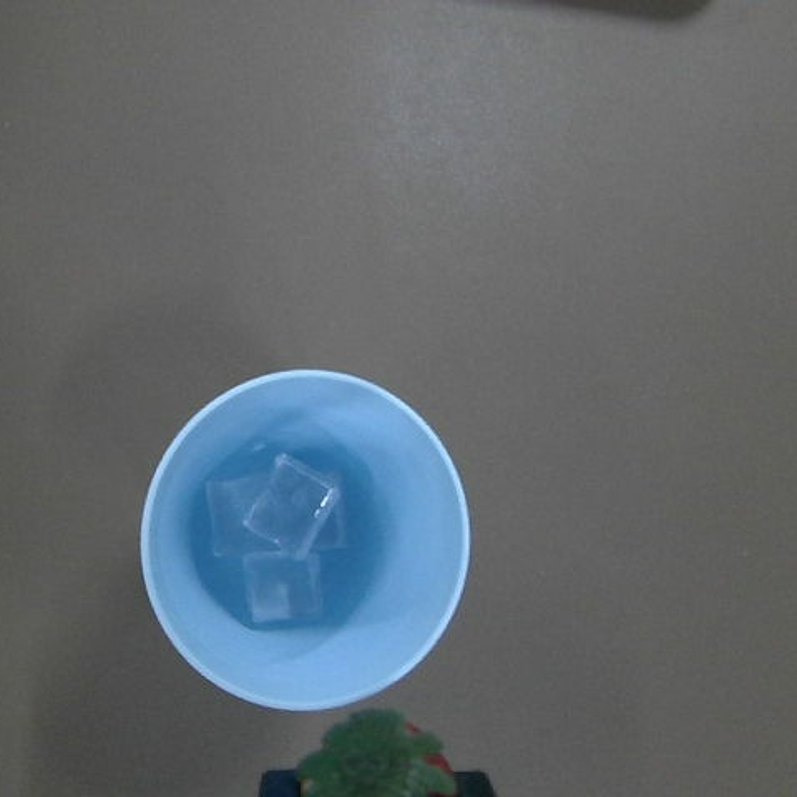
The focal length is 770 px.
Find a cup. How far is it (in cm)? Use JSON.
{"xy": [392, 588], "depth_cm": 21.8}
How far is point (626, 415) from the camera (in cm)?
28.6
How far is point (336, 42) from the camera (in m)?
0.292
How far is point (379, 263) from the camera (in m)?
0.280
